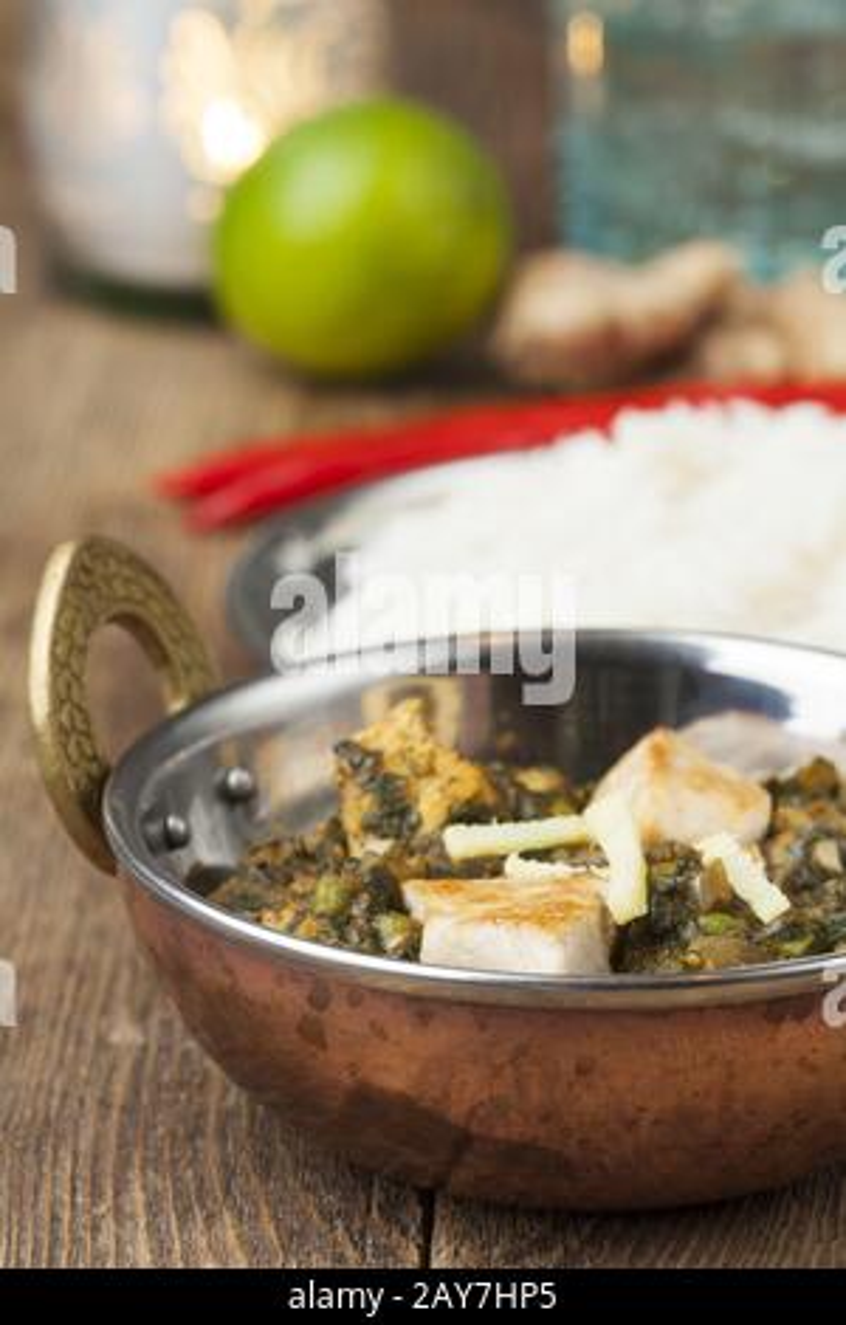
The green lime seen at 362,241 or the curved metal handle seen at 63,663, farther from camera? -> the green lime
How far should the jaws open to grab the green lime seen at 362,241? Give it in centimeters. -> 6.0 centimeters
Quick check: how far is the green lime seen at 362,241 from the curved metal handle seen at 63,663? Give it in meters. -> 0.339 meters
